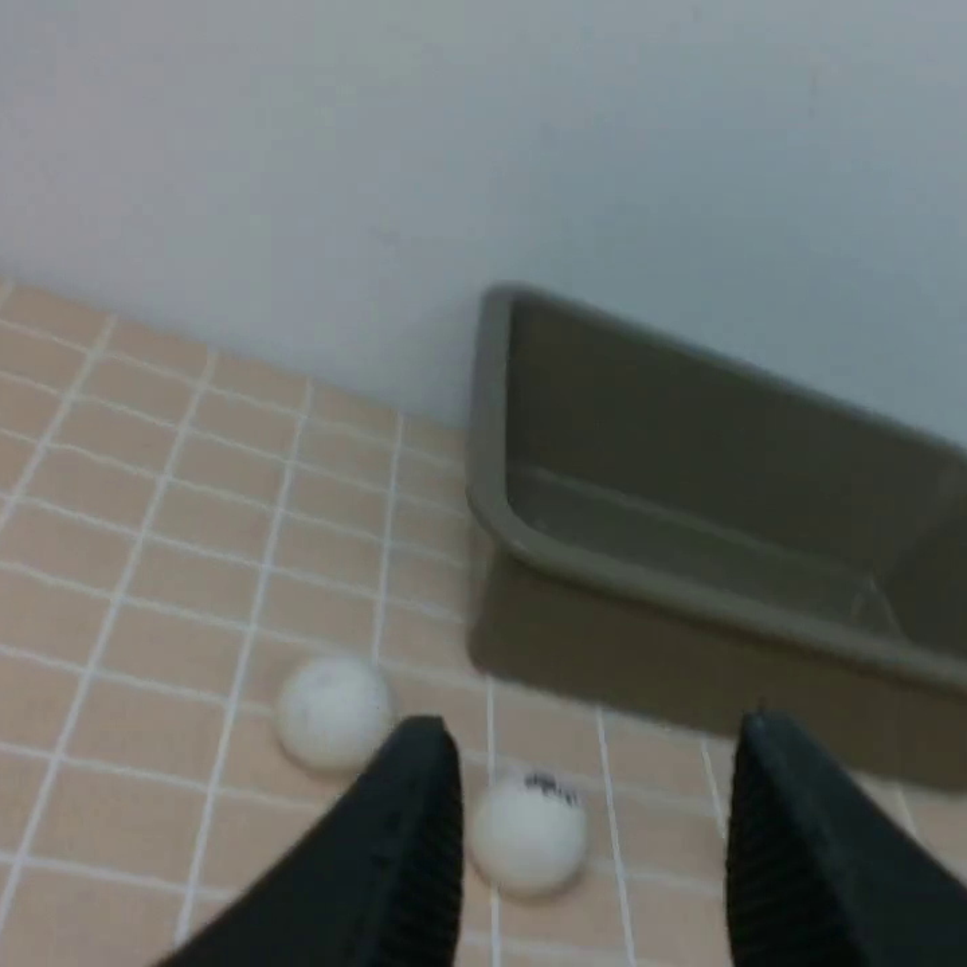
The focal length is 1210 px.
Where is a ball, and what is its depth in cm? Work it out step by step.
Position in the image: (336, 700)
Edges: (277, 714), (392, 714)
Span in the image = 392 - 277 = 115 px
Physical span ≈ 3.8 cm
Depth = focal length × physical span / span in the image = 1210 × 3.8 / 115 = 40.0 cm
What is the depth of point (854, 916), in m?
0.080
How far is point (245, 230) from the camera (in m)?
0.569
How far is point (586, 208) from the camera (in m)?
0.571
